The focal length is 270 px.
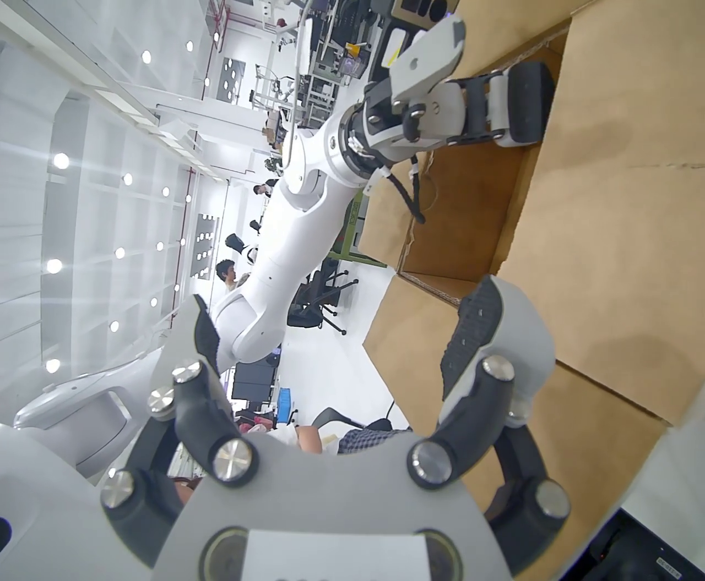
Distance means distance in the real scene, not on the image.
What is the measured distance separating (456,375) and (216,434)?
0.070 meters

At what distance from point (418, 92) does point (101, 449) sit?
528 mm

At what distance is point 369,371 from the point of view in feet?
6.704

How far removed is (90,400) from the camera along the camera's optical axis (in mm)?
337

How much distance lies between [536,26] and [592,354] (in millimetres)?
248

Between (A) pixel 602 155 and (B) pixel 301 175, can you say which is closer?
(A) pixel 602 155

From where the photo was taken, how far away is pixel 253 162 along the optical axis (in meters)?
5.717

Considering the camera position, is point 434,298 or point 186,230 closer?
point 434,298

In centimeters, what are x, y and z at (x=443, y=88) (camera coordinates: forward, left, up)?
(18.8, -7.3, 14.4)

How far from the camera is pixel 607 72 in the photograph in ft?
0.449

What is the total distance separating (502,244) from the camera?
387mm

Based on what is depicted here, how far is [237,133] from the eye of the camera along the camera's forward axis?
16.297 ft

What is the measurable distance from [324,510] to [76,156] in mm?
5821

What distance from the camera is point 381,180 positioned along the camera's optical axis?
1.430 ft

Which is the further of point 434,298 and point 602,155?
point 434,298

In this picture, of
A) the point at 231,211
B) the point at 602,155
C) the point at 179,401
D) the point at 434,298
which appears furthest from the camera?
the point at 231,211

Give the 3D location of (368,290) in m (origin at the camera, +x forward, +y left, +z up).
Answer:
(2.341, -0.200, -0.090)

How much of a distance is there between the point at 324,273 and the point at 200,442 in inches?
109.10

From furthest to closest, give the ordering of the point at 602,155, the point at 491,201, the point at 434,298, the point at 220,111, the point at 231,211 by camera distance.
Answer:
the point at 231,211 > the point at 220,111 > the point at 491,201 > the point at 434,298 > the point at 602,155

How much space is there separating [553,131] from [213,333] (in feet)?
0.801

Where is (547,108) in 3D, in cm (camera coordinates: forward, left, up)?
(18.4, -15.3, 13.1)

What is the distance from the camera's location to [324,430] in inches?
42.35

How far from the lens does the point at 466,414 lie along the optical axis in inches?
2.53
